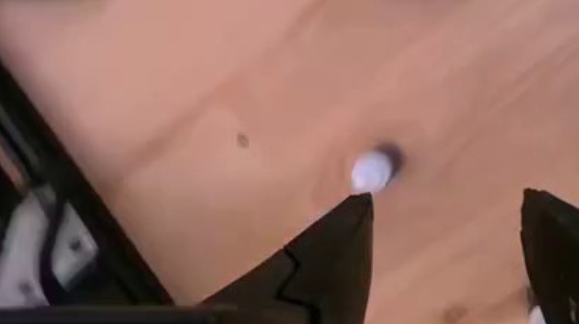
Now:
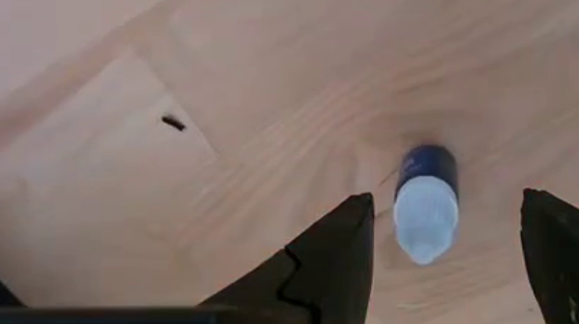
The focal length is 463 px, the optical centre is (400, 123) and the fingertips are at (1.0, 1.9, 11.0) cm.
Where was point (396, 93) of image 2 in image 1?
[369, 113]
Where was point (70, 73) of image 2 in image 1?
[189, 115]
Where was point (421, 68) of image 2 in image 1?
[381, 97]
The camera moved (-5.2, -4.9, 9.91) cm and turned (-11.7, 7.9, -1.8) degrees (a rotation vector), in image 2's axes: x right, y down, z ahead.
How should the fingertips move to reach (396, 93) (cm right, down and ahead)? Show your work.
Same point in image 1: (369, 113)
Lens distortion: small
Without the rotation = (369, 113) rotated by (11.7, -7.9, 1.8) degrees = (304, 13)
Disparity in x = 304 - 396 = -92 px
Pixels from centre = 304 - 400 = -96 px
Depth = (focal length × move right - pixels from centre × move ahead) / disparity = (463 × (-5.2) - (-96) × 9.91) / (-92) = (-2407.6 - (-951.36)) / (-92) = -1456.24 / (-92) = 15.8 cm
Right of the camera = (x - centre x) × depth / focal length = (396 - 400) × 15.8 / 463 = -0.1 cm
Down from the camera = (y - centre y) × depth / focal length = (93 - 123) × 15.8 / 463 = -1.0 cm
From the fingertips = (right, down, depth) - fingertips = (-0.1, -1.0, 15.8) - (1.0, 1.9, 11.0) = (-1.1, -2.9, 4.8) cm
Would closing now pinch that exact spot? no
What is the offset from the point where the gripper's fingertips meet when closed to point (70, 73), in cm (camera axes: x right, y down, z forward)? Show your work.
Same point in image 1: (189, 115)
Lens distortion: small
Without the rotation = (189, 115) rotated by (11.7, -7.9, 1.8) degrees = (101, 6)
Disparity in y = 6 - 73 = -67 px
Pixels from centre = 6 - 123 = -117 px
Depth = (focal length × move down - pixels from centre × move ahead) / disparity = (463 × (-4.9) - (-117) × 9.91) / (-67) = (-2268.7 - (-1159.47)) / (-67) = -1109.23 / (-67) = 16.6 cm
Right of the camera ≈ -12.0 cm
Down from the camera ≈ -1.8 cm
From the fingertips = (right, down, depth) - fingertips = (-12.0, -1.8, 16.6) - (1.0, 1.9, 11.0) = (-13.0, -3.7, 5.6) cm
Would closing now pinch that exact spot? no
